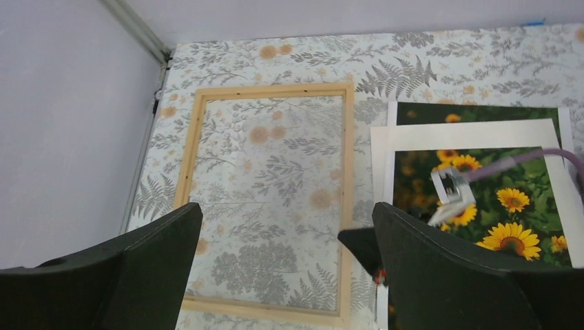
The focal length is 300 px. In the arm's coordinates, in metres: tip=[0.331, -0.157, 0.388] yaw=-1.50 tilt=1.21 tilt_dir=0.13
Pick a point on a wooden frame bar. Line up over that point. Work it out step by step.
Wooden frame bar: pixel (213, 305)
Spot straight below the gripper: (327, 250)
Error right in the image ≈ -0.199 m
Error up in the image ≈ -0.091 m
Image right, in the arm's axes = (cos(yaw), sin(yaw)) = (cos(-1.50), sin(-1.50)) = (0.071, -0.997)
Image up, in the arm's axes = (-sin(yaw), cos(yaw)) = (0.997, 0.071)
Move = error right × image right + error up × image up = -0.199 × (0.071, -0.997) + (-0.091) × (0.997, 0.071) = (-0.105, 0.192) m
New position = tip + move = (0.331, -0.157) + (-0.105, 0.192) = (0.226, 0.035) m
Distance to move = √((-0.105)² + 0.192²) = 0.219 m
Lined up before the move (within 0.02 m)? 0.219 ≥ 0.02, so no
